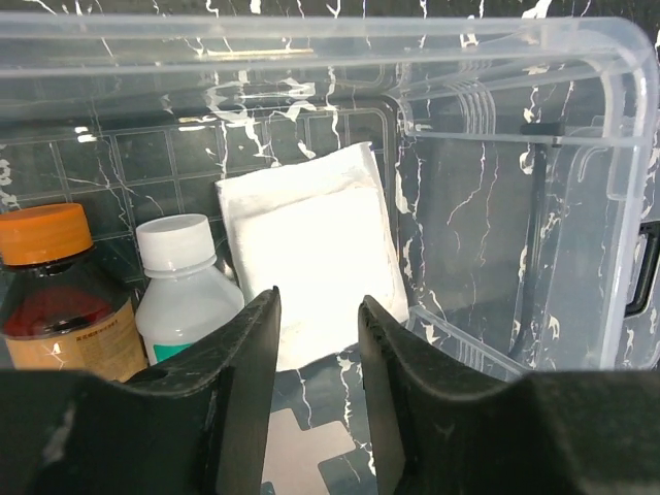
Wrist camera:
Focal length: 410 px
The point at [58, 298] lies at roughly 141 mm from the camera.
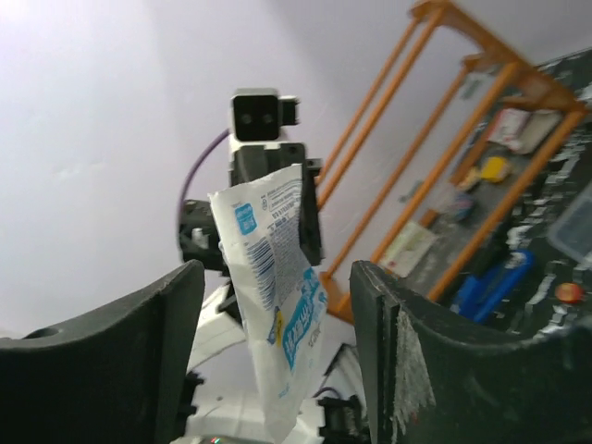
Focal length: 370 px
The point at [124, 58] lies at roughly 706 mm from the camera.
